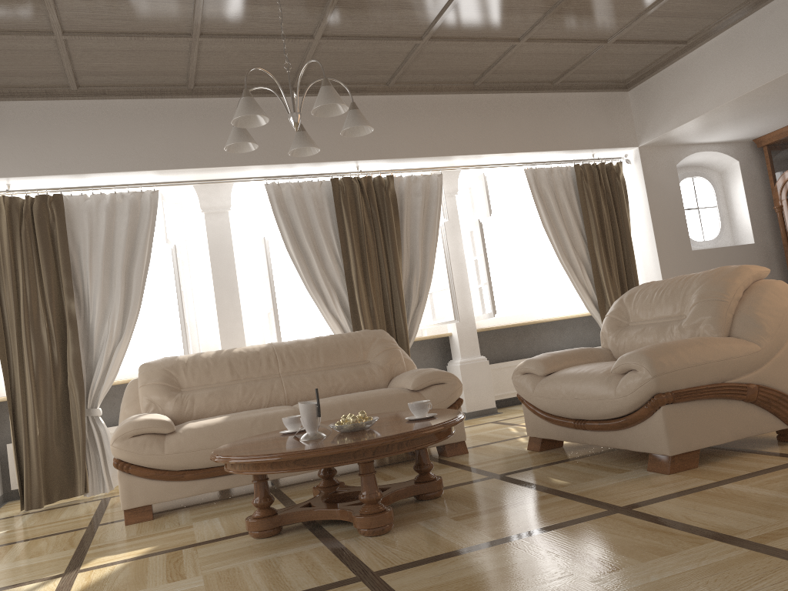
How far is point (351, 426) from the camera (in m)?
3.016
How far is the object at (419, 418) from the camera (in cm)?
311.5
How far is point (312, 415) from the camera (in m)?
2.911
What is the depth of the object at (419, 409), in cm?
311.3
